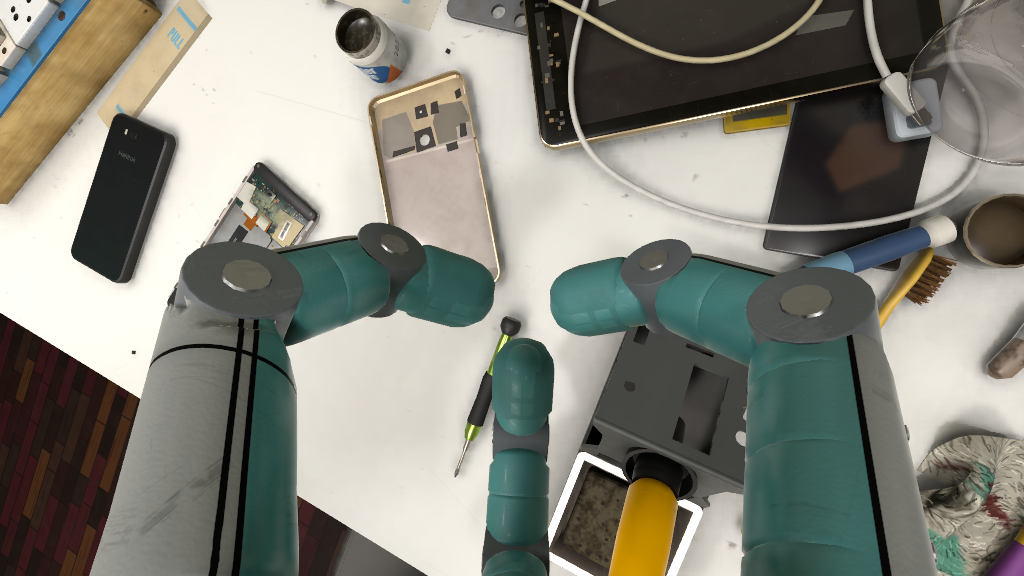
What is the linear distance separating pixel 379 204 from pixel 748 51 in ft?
0.84

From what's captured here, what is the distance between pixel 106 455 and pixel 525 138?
1.81 m

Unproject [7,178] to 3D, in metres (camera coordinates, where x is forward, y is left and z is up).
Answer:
(0.421, 0.472, 0.102)

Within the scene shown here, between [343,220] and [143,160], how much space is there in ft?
0.65

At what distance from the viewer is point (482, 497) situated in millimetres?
312

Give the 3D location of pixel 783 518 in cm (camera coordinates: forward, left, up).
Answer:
(5.1, -3.1, -2.6)

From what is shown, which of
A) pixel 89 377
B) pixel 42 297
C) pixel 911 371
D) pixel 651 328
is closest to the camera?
pixel 651 328

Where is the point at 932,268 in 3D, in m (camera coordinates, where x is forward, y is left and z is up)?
(0.238, -0.223, 0.010)

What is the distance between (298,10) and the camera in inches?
14.02

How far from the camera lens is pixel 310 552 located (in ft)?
4.00

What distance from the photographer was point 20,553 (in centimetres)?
151.2

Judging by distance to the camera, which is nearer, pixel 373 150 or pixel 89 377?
pixel 373 150

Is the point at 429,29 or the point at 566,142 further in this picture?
the point at 429,29

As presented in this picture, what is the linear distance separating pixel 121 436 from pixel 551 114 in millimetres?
1762

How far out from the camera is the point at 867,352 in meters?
0.06

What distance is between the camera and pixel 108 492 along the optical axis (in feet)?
4.63

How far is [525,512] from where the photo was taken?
12.3 cm

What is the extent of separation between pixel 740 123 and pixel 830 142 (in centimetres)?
4.9

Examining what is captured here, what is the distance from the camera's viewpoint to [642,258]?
0.339ft

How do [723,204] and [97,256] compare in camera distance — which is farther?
[97,256]

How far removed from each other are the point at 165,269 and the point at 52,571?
187.4 cm

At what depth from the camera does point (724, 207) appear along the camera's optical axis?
0.28 meters

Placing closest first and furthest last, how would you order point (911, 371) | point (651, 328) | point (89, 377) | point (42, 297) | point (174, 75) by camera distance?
point (651, 328)
point (911, 371)
point (174, 75)
point (42, 297)
point (89, 377)
